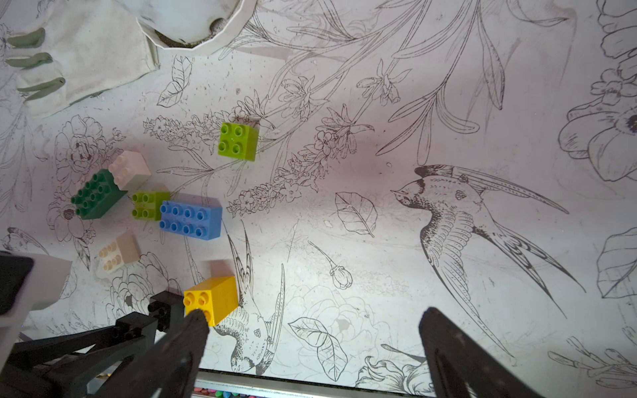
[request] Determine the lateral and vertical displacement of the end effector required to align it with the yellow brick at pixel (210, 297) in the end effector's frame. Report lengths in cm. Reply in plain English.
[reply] Aligning the claw with the yellow brick at pixel (210, 297) in the gripper's own frame takes 9.7 cm to the left and 8.6 cm down.
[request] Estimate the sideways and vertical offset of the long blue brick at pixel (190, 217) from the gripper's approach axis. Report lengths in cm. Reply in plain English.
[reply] Aligning the claw with the long blue brick at pixel (190, 217) in gripper coordinates takes 13.0 cm to the left and 3.6 cm down.
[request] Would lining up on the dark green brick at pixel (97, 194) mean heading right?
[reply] Nope
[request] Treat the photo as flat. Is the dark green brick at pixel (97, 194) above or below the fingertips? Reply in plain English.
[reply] The dark green brick at pixel (97, 194) appears above the fingertips in the photo.
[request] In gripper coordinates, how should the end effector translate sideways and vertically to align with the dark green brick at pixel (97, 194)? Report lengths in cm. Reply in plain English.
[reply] To line the gripper up with the dark green brick at pixel (97, 194) in its own frame, it should move 26.6 cm to the left and 3.4 cm down.
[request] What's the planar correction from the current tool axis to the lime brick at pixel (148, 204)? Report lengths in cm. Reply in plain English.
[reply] The in-plane displacement from the gripper axis to the lime brick at pixel (148, 204) amounts to 18.8 cm to the left and 3.4 cm down.
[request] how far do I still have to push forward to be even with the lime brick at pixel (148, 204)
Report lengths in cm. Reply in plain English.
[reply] Along the tool axis, the lime brick at pixel (148, 204) sits beyond the tool tip by 15.8 cm.
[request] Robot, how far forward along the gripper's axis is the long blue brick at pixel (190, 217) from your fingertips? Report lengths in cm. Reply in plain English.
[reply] Measured along the approach axis, the fingertips are short of the long blue brick at pixel (190, 217) by 13.5 cm.
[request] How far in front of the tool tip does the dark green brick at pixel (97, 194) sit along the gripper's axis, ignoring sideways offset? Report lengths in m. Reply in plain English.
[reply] Projected onto the approach axis, the distance from the fingertips to the dark green brick at pixel (97, 194) comes to 0.179 m.
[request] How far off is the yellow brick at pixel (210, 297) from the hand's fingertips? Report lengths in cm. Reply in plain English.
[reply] Distance from the claw tips to the yellow brick at pixel (210, 297) is estimated at 15.5 cm.
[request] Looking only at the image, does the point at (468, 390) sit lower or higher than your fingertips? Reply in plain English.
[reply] The point at (468, 390) is lower in the image.
